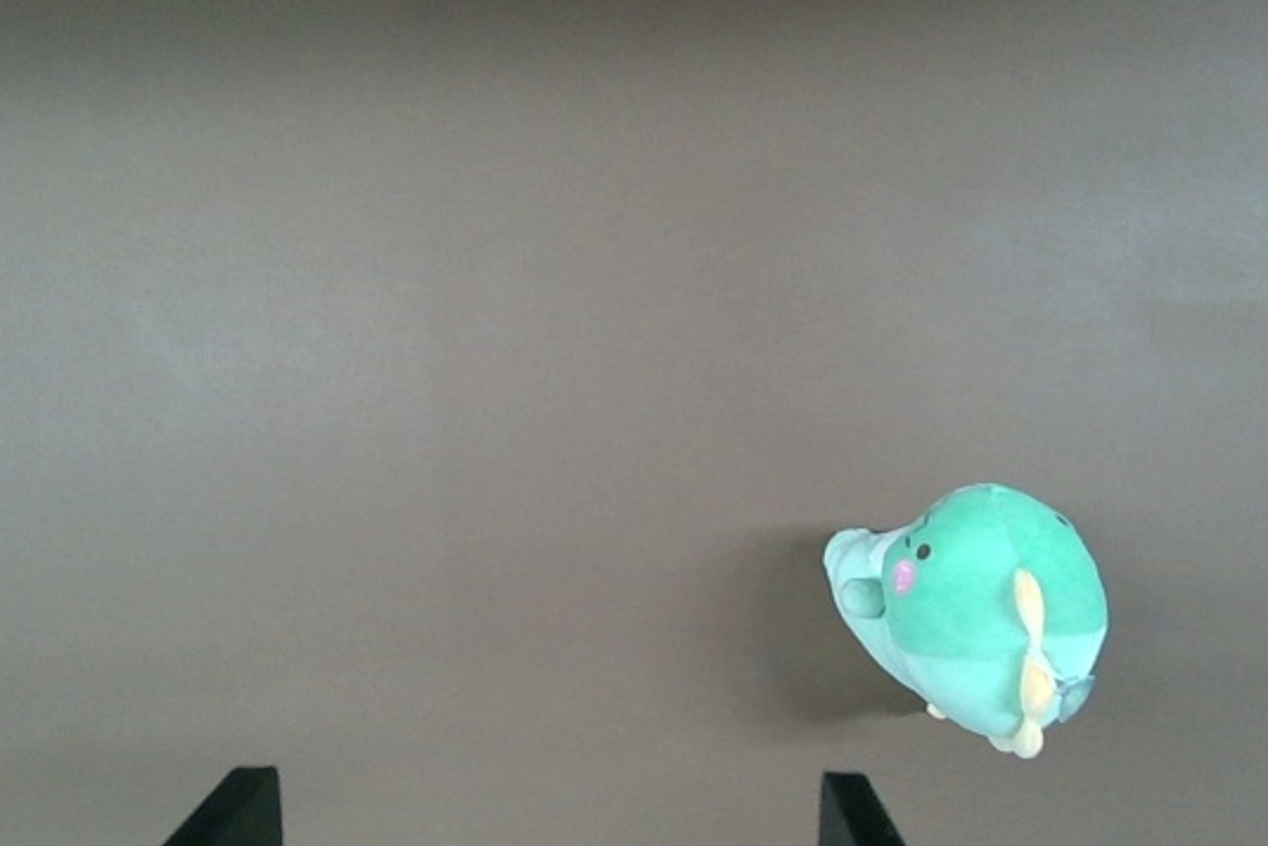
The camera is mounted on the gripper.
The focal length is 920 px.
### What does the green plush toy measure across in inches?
~4.4 in

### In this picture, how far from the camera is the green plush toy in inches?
~16.8 in

